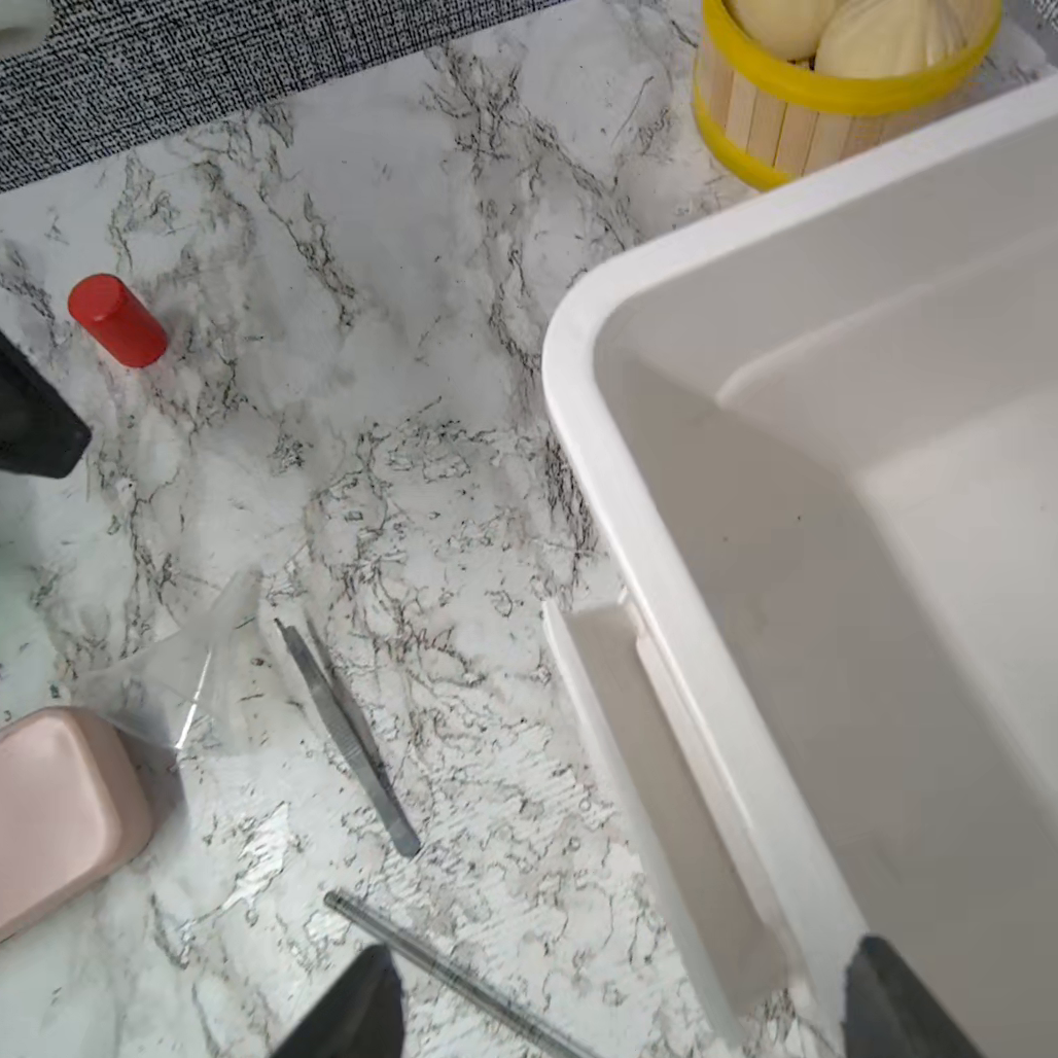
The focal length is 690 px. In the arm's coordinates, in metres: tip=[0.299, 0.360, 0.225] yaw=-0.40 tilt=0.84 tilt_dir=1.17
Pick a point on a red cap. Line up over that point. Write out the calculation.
Red cap: pixel (120, 323)
Where the gripper would land: (604, 915)
Offset right in the picture: about -0.249 m
Offset up in the picture: about 0.268 m
Picture right, in the arm's axes = (cos(yaw), sin(yaw)) = (cos(-0.40), sin(-0.40)) = (0.921, -0.389)
Picture up, in the arm's axes = (-sin(yaw), cos(yaw)) = (0.389, 0.921)
Move = offset right * picture right + offset up * picture up = -0.249 * (0.921, -0.389) + 0.268 * (0.389, 0.921) = (-0.125, 0.344) m
New position = tip + move = (0.299, 0.360) + (-0.125, 0.344) = (0.174, 0.704) m
Distance to move = sqrt((-0.125)^2 + 0.344^2) = 0.366 m
Lined up already (within 0.02 m)? 0.366 >= 0.02, so no
